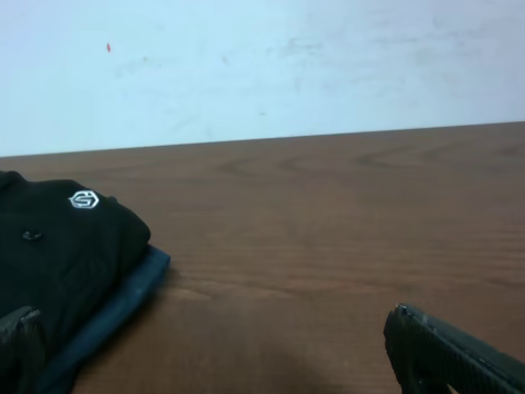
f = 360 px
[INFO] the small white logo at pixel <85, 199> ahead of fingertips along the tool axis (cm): 17.9
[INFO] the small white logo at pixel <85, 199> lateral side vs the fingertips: left
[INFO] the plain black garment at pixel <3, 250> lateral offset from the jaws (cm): 13.6 left
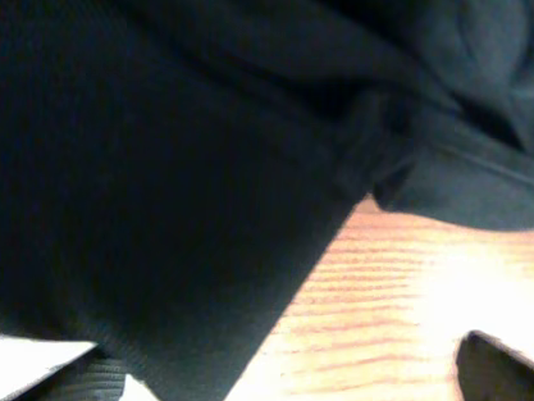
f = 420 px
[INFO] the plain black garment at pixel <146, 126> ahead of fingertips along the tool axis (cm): 2.8
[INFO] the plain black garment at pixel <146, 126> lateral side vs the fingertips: left
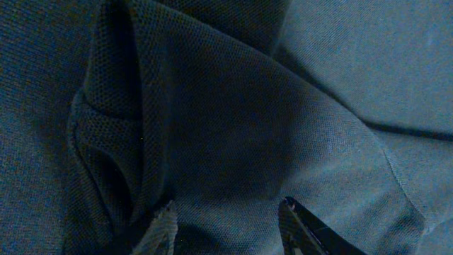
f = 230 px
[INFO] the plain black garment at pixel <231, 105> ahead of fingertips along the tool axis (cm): 2.3
